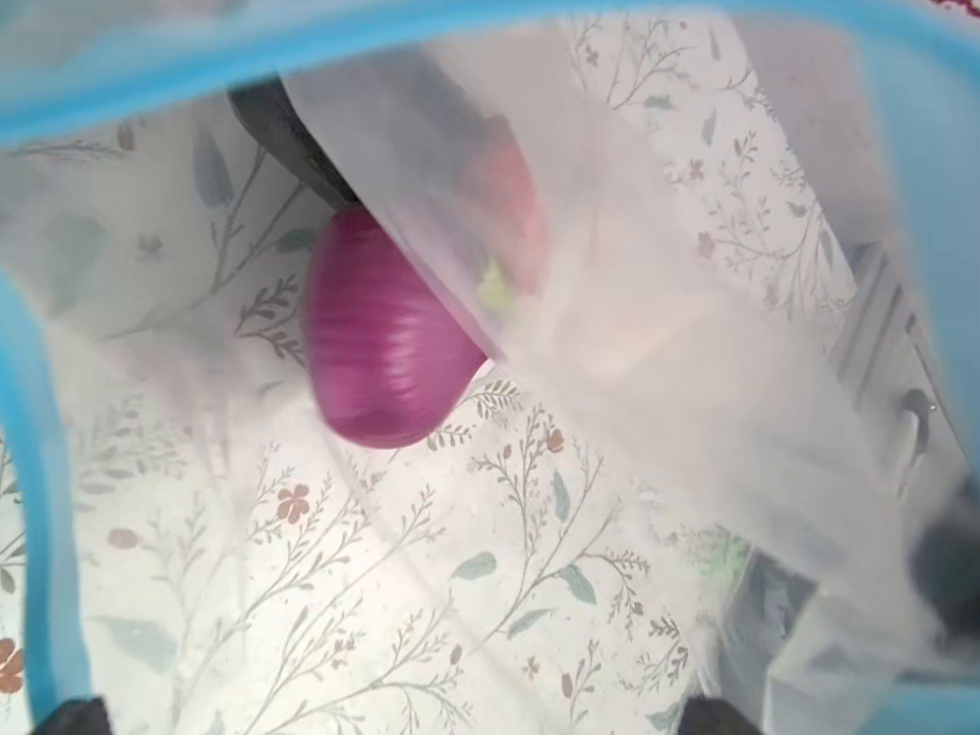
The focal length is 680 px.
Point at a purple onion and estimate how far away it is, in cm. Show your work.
Position in the image: (394, 358)
Opposite edges: (312, 381), (428, 287)
Span in the image = sqrt((428 - 312)**2 + (381 - 287)**2) = 149 px
True span ~ 4.7 cm
Distance from the camera = focal length * true span / span in the image = 680 * 4.7 / 149 = 21.4 cm
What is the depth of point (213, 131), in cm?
26.1
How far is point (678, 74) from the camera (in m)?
0.439
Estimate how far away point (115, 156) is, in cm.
24.1
